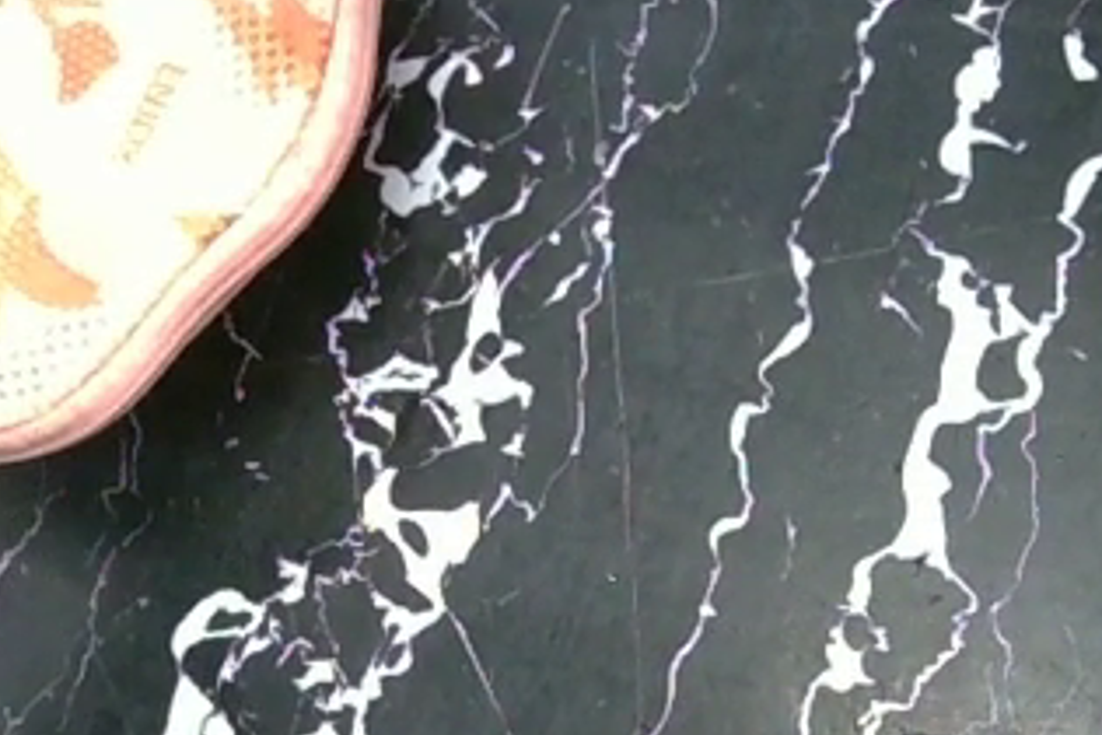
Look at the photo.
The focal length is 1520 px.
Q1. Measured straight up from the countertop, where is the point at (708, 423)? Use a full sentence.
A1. Relative to the countertop, the height of the point at (708, 423) is 0.0 cm.

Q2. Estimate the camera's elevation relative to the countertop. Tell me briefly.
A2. The camera is 29.1 cm above the countertop.

